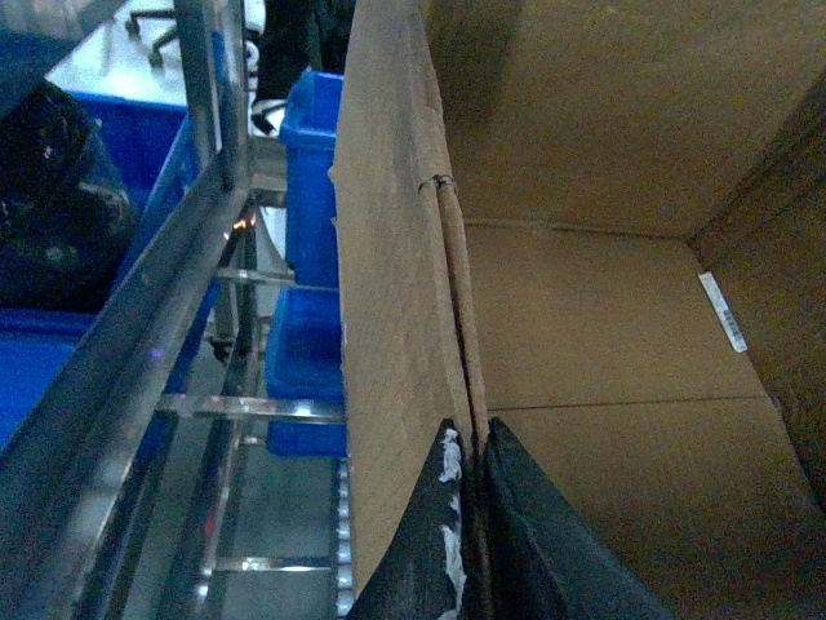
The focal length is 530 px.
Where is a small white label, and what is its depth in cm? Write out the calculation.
Pixel: (715, 296)
Opposite edges: (704, 272), (743, 352)
Span in pixels = sqrt((743 - 704)**2 + (352 - 272)**2) = 89 px
Actual span ~ 6.9 cm
Distance = focal length * actual span / span in pixels = 530 * 6.9 / 89 = 41.1 cm
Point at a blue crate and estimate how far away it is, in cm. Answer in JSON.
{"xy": [300, 134], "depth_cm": 48.5}
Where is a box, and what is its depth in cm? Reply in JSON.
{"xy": [629, 149], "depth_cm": 33.4}
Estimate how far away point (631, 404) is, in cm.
33.5
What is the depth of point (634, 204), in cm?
38.4
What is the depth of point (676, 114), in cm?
31.4
